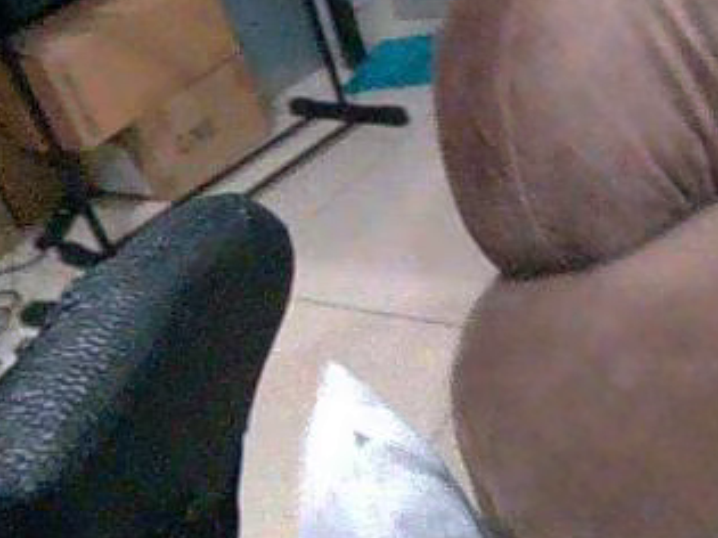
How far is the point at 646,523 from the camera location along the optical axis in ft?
1.855

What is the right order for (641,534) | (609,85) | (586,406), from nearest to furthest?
1. (641,534)
2. (586,406)
3. (609,85)

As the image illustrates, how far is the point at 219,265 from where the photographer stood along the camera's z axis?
85 mm

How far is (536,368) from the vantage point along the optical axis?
70.8 cm

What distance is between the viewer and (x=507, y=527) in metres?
0.653

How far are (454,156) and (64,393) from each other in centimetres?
72.9

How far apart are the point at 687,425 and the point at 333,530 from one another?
9.88 inches

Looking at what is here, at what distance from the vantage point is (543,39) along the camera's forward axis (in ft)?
2.437

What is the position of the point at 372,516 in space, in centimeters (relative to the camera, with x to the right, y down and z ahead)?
(1.1, 16.6, 65.4)

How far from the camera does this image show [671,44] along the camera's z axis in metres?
0.774

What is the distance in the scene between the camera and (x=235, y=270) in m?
0.088

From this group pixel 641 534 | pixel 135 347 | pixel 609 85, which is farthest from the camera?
pixel 609 85

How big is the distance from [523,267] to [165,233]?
749mm

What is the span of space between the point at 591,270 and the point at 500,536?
0.817ft

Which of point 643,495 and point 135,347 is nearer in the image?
point 135,347

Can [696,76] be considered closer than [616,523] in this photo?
No

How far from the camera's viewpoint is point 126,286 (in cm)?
7.9

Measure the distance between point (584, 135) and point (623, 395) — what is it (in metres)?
0.233

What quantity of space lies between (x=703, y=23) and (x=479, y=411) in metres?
0.390

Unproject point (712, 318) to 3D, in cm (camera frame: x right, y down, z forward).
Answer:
(25.9, 3.7, 66.1)

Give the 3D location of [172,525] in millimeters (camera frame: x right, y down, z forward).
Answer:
(-14, 20, 78)

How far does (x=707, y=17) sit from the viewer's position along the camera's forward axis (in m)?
0.774
